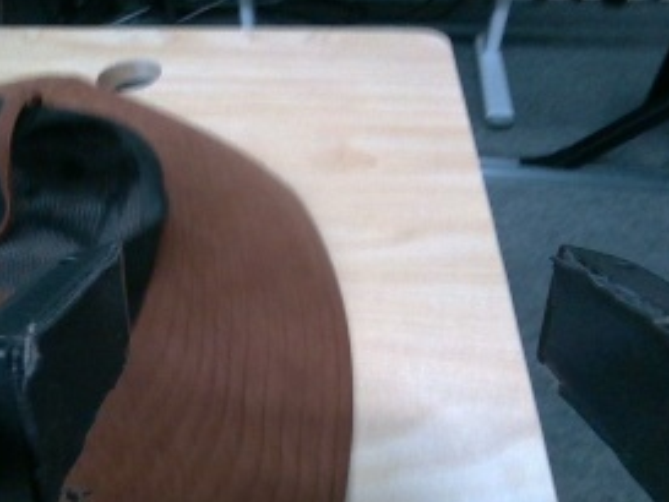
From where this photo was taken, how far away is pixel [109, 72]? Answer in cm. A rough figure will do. 40 centimetres.
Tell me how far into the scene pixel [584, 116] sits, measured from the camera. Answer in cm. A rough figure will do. 147 centimetres.
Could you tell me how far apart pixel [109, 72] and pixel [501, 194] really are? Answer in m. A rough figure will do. 0.99 metres.
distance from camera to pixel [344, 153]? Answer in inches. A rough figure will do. 13 inches.
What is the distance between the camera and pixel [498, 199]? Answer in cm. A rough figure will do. 122 centimetres.
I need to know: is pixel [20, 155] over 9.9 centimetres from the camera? Yep.
